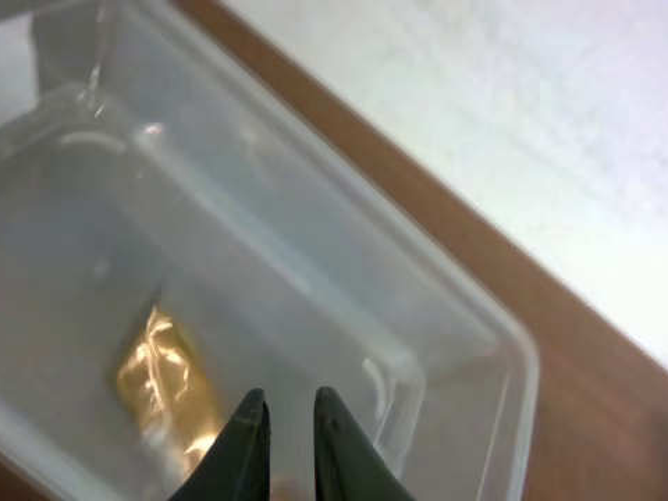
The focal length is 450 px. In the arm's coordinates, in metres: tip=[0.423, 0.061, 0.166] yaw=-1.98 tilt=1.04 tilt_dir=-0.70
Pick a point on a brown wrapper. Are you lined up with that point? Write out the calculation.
Brown wrapper: pixel (163, 387)
Where the gripper would land, going straight down: (143, 467)
Gap right in the image ≈ 0.004 m
Gap up in the image ≈ 0.041 m
Image right, in the arm's axes = (cos(yaw), sin(yaw)) = (cos(-1.98), sin(-1.98)) = (-0.398, -0.917)
Image up, in the arm's axes = (-sin(yaw), cos(yaw)) = (0.917, -0.398)
Move = gap right × image right + gap up × image up = 0.004 × (-0.398, -0.917) + 0.041 × (0.917, -0.398) = (0.036, -0.020) m
New position = tip + move = (0.423, 0.061) + (0.036, -0.020) = (0.459, 0.041) m
Distance to move = √(0.036² + (-0.020)²) = 0.041 m
Lined up (within 0.02 m)? 0.041 ≥ 0.02, so no
